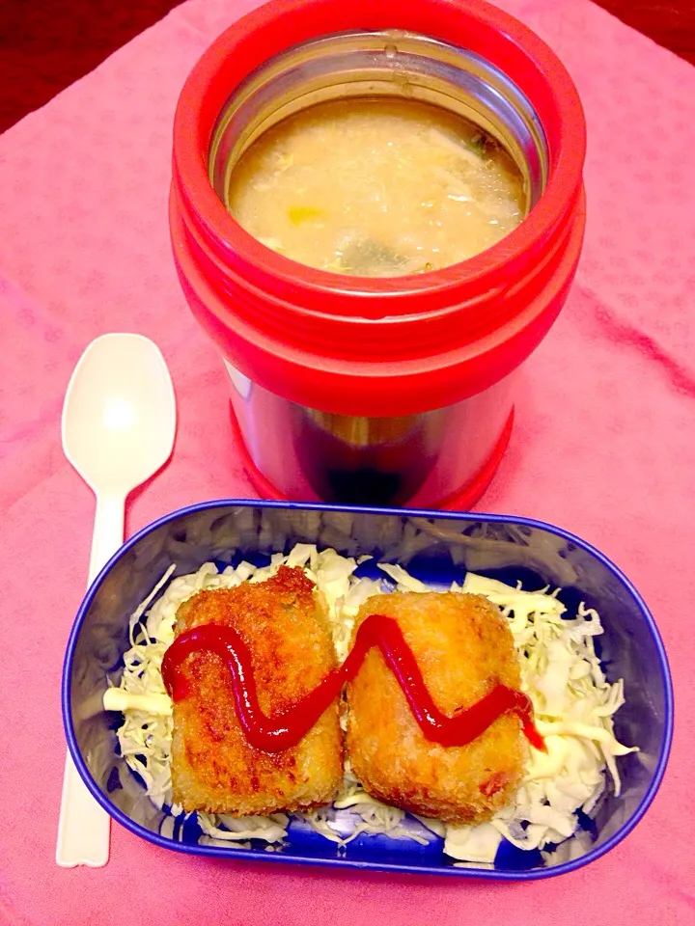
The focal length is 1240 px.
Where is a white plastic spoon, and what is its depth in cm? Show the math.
Pixel: (114, 469)
Edge pixels: (71, 866), (125, 334)
Apparent size = sqrt((125 - 71)**2 + (866 - 334)**2) = 535 px
Actual size ~ 16.5 cm
Depth = focal length * actual size / apparent size = 1240 * 16.5 / 535 = 38.2 cm
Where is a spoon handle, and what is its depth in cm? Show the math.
Pixel: (76, 793)
Edge pixels: (73, 865), (108, 495)
Apparent size = sqrt((108 - 73)**2 + (865 - 495)**2) = 372 px
Actual size ~ 9.9 cm
Depth = focal length * actual size / apparent size = 1240 * 9.9 / 372 = 33.0 cm
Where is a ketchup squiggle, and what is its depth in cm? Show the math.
Pixel: (333, 684)
Edge pixels: (162, 667), (530, 713)
Apparent size = sqrt((530 - 162)**2 + (713 - 667)**2) = 371 px
Actual size ~ 9.7 cm
Depth = focal length * actual size / apparent size = 1240 * 9.7 / 371 = 32.4 cm
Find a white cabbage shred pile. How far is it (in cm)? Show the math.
Pixel: (355, 810)
Edge pixels: (112, 687), (633, 748)
Apparent size = sqrt((633 - 112)**2 + (748 - 687)**2) = 525 px
Actual size ~ 14.2 cm
Depth = focal length * actual size / apparent size = 1240 * 14.2 / 525 = 33.5 cm
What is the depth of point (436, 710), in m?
0.321
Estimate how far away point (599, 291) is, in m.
0.416
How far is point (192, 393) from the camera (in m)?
0.399
